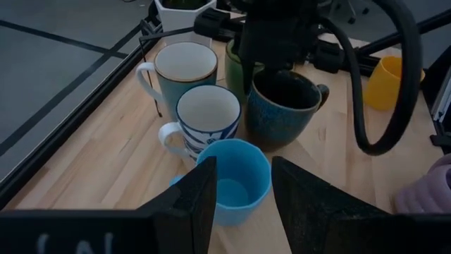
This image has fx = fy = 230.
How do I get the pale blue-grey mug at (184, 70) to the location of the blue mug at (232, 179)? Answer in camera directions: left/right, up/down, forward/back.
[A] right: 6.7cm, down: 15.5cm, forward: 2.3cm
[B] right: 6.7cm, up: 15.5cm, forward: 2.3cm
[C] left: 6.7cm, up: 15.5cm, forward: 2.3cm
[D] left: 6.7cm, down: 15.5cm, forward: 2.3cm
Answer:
A
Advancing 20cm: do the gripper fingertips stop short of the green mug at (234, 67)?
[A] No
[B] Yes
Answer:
B
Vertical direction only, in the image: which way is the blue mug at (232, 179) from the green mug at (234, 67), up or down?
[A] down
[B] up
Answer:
A
